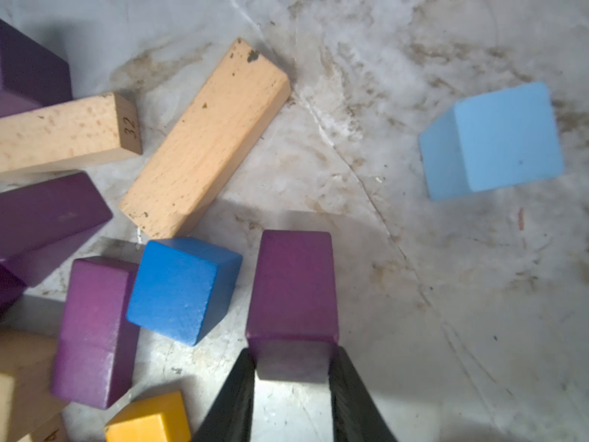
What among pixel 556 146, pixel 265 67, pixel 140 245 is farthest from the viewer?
pixel 140 245

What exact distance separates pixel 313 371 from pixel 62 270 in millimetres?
139

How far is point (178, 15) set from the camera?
0.412ft

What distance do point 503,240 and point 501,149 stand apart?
0.046 meters

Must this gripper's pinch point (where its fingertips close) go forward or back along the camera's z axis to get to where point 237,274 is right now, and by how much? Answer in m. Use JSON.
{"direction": "forward", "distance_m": 0.023}

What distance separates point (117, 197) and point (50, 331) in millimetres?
76

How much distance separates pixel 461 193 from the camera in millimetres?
88

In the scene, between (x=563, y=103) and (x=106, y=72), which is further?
(x=106, y=72)

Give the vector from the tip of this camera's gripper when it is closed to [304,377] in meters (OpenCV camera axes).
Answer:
(0.004, 0.007, 0.002)

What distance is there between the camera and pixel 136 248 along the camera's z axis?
0.126 metres

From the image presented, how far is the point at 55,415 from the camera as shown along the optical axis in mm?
124

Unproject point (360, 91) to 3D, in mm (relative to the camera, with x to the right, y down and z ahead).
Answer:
(31, -57, 116)

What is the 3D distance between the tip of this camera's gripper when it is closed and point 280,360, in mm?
11

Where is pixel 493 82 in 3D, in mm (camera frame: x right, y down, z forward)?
(89, -58, 111)

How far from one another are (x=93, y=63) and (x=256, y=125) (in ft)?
0.328

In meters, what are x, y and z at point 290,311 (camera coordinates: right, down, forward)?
(-0.001, 0.028, 0.082)

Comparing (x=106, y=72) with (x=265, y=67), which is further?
(x=106, y=72)

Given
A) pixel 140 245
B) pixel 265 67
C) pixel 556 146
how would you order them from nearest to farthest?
pixel 556 146
pixel 265 67
pixel 140 245

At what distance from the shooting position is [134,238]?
12.6 centimetres

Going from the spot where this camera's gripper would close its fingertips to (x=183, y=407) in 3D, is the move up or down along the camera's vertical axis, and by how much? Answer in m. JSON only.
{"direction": "down", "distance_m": 0.031}

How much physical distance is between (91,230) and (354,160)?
13.4cm

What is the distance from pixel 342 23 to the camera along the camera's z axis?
118 millimetres

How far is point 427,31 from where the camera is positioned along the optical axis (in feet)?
0.373

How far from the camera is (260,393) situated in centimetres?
11.7

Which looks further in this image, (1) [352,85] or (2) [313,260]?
(1) [352,85]

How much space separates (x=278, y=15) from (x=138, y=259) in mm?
133

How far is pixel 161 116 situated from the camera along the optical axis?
125mm
